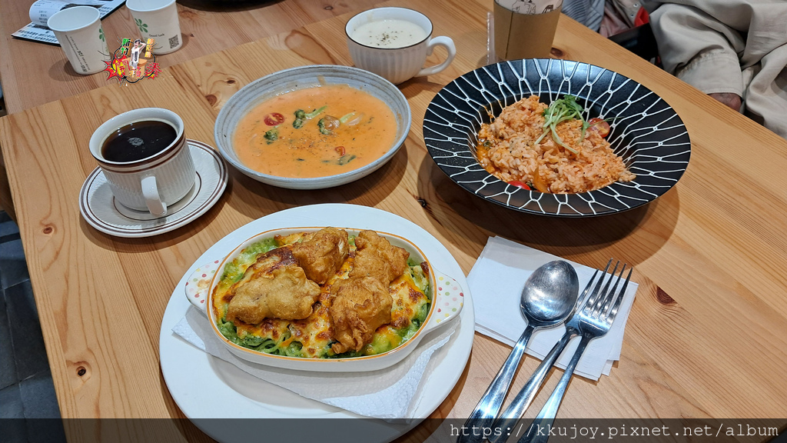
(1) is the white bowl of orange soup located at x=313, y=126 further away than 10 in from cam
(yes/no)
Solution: yes
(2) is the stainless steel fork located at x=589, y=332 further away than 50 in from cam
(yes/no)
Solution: no
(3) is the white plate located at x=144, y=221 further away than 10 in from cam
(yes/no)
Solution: yes
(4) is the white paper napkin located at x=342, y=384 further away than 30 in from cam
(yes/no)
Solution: no
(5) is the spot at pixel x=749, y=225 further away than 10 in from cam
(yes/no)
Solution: yes
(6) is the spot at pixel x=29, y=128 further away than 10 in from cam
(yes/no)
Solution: yes
